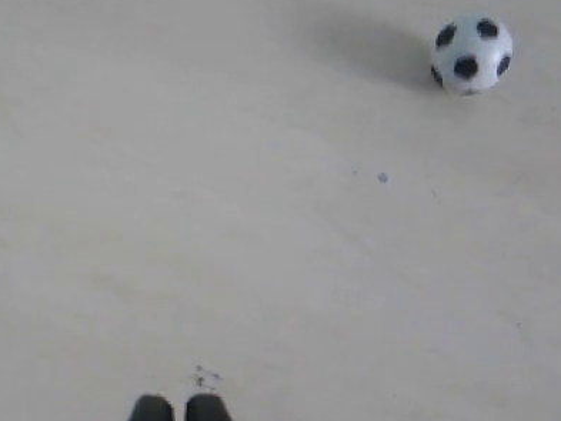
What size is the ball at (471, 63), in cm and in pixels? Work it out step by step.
Real size ~ 3.7 cm
Edge pixels: (471, 13), (471, 93)
Apparent size = 93 - 13 = 80 px
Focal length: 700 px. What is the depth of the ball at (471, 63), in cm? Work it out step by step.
Depth = focal length * real size / apparent size = 700 * 3.7 / 80 = 32.4 cm
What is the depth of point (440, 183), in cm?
33.2
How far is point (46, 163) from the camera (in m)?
0.344
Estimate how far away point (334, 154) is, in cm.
34.0
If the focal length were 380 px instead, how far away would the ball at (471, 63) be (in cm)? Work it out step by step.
Depth = focal length * real size / apparent size = 380 * 3.7 / 80 = 17.6 cm
